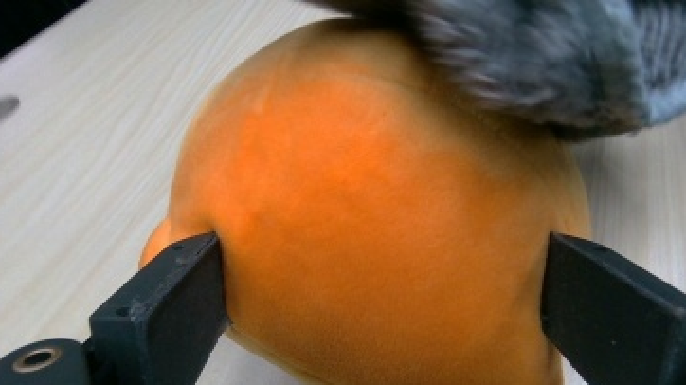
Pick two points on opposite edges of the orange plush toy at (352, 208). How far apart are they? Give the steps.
Actual span ≈ 8.7 cm
Edge pixels: (185, 142), (539, 283)
Apparent span = √((539 - 185)² + (283 - 142)²) = 381 px
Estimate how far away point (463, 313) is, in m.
0.081
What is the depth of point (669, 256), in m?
0.169
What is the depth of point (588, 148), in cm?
21.3
